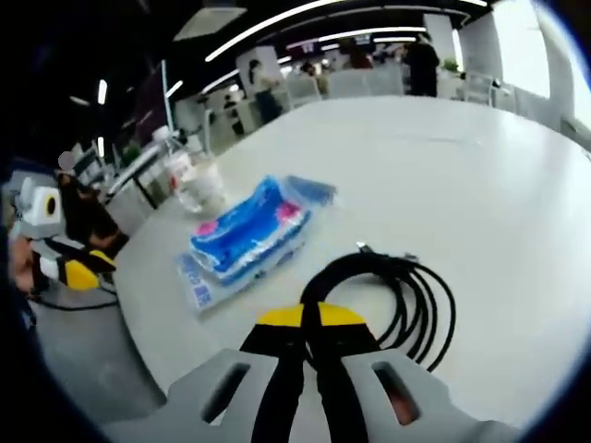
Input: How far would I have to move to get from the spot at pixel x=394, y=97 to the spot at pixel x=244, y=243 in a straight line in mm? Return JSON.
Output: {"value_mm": 925}
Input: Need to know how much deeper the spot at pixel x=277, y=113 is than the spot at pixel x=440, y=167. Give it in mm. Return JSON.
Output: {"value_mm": 2974}
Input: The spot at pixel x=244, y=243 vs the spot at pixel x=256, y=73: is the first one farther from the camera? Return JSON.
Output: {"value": false}
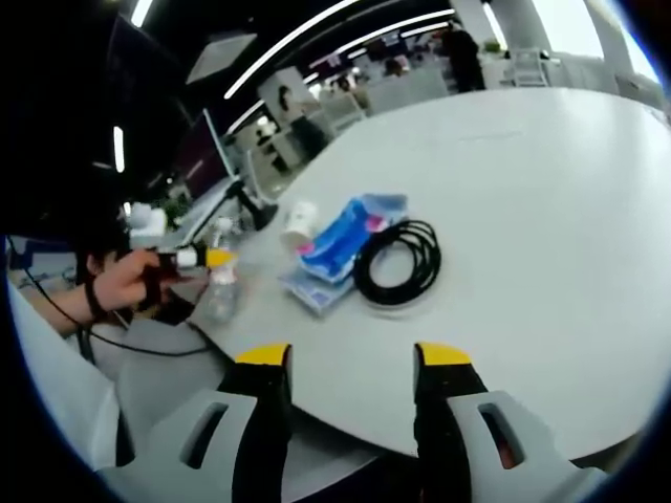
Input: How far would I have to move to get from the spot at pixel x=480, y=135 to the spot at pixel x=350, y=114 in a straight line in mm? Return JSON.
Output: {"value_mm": 2628}
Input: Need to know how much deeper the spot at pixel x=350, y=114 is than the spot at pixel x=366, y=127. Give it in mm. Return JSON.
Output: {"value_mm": 1654}
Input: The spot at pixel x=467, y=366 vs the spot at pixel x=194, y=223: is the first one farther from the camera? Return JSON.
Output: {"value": false}
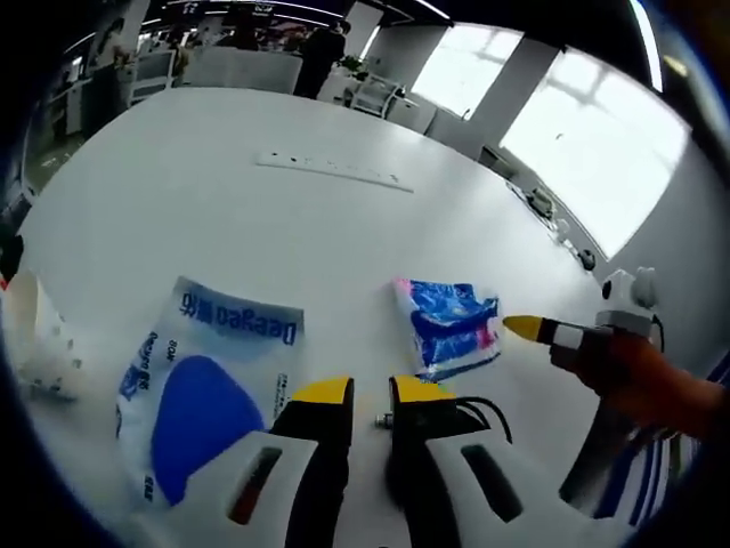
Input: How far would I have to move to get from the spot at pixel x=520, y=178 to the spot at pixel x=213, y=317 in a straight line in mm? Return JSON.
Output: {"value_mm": 2793}
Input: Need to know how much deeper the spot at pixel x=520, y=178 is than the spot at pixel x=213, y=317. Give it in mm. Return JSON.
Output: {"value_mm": 1958}
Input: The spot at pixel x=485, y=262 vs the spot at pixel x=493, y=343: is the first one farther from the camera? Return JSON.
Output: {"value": true}
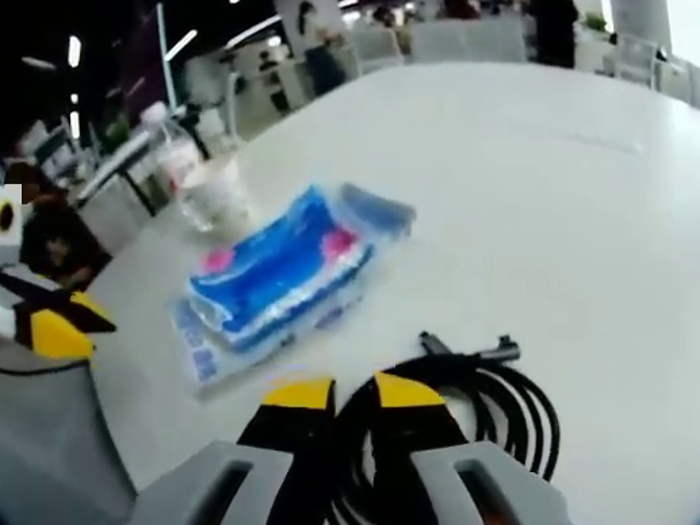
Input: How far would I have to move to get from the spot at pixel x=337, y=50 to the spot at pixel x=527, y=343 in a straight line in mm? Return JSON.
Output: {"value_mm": 3643}
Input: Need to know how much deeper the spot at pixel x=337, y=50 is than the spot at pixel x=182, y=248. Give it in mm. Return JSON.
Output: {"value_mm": 2396}
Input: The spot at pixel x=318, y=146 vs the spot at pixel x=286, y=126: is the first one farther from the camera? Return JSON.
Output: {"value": false}
